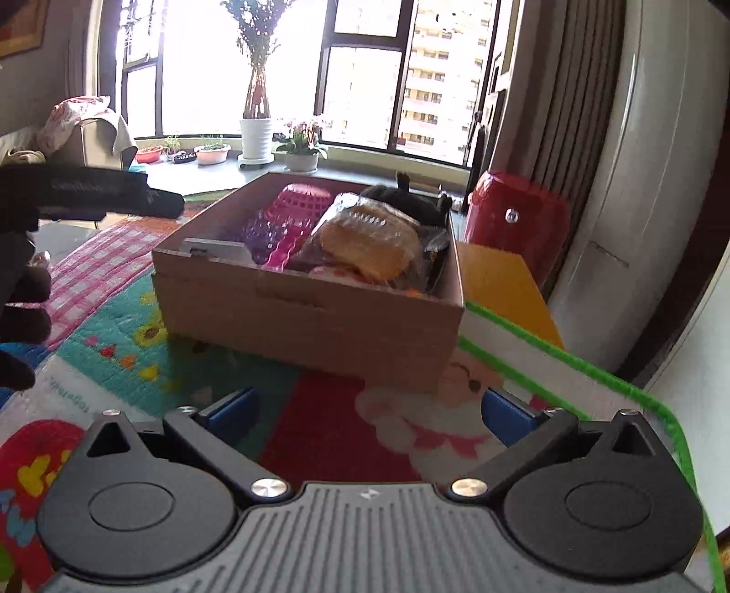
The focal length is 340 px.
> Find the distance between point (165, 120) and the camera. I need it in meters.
2.890 meters from the camera.
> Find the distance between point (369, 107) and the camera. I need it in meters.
2.572 meters from the camera.
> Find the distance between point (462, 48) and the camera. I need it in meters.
2.082 meters from the camera.
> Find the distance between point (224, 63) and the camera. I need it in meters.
2.442 meters from the camera.
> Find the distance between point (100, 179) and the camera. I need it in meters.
0.112 meters from the camera.
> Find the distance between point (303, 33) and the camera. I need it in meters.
2.199 meters from the camera.
